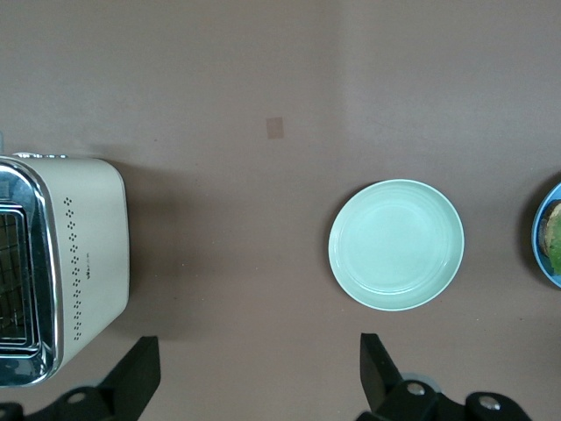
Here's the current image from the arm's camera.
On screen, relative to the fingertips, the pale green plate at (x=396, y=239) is higher.
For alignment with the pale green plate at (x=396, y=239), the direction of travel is right.
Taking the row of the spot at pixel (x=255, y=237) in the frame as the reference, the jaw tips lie below it.
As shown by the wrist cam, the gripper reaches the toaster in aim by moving up.
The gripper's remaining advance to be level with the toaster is 19.9 cm.
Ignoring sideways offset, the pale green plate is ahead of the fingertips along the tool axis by 34.8 cm.
